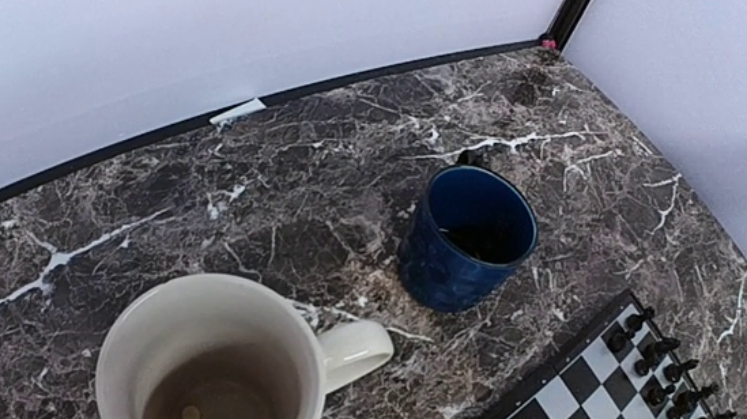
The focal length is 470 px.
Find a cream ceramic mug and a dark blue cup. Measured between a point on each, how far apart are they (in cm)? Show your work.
Cream ceramic mug: at (215, 377), depth: about 29.1 cm
Dark blue cup: at (472, 233), depth: about 37.7 cm
Offset in the image plane: about 21.8 cm
Depth offset = 37.7 - 29.1 = 8.6 cm
Total distance = sqrt(offset in the image plane^2 + depth offset^2) = sqrt(21.8^2 + 8.6^2) = 23.4 cm
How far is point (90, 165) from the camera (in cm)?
39.1
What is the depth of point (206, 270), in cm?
35.4
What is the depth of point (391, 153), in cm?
45.0
